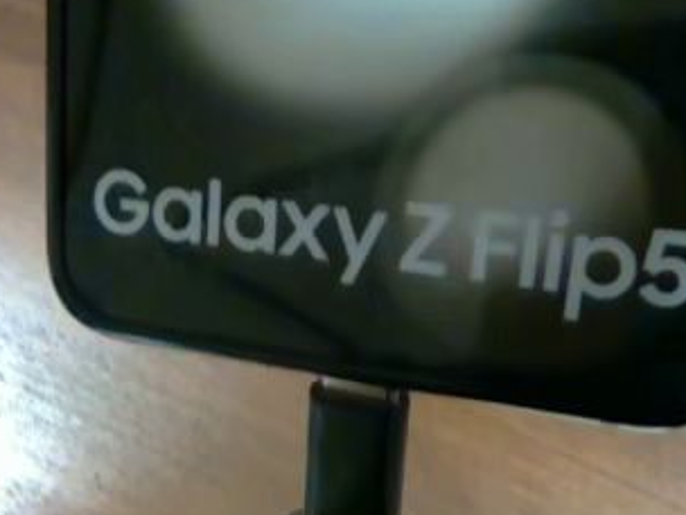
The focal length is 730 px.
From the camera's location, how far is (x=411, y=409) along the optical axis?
0.891 ft

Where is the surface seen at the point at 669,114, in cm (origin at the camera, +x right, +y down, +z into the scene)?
(2.7, -1.2, 6.0)

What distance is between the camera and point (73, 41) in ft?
0.240

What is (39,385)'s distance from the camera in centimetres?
31.5

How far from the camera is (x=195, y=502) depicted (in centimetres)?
29.8

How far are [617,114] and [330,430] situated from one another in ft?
0.141

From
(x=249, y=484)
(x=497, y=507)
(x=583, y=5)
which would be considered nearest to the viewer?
(x=583, y=5)

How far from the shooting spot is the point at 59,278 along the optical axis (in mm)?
78

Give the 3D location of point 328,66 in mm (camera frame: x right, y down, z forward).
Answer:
(-1, -17, 67)

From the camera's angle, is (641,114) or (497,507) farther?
(497,507)

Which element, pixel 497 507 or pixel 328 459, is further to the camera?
pixel 497 507

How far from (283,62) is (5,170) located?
0.282 m

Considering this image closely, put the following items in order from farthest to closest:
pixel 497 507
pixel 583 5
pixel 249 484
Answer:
pixel 249 484, pixel 497 507, pixel 583 5

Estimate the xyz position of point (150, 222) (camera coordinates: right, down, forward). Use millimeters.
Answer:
(-19, -3, 74)

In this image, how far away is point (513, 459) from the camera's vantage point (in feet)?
0.862

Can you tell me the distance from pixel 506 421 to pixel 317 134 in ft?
0.708

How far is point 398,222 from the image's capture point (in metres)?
0.067

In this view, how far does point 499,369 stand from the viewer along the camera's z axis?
0.067m

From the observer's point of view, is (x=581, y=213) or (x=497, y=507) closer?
(x=581, y=213)

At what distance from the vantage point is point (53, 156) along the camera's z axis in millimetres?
76

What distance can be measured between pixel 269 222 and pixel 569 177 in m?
0.028
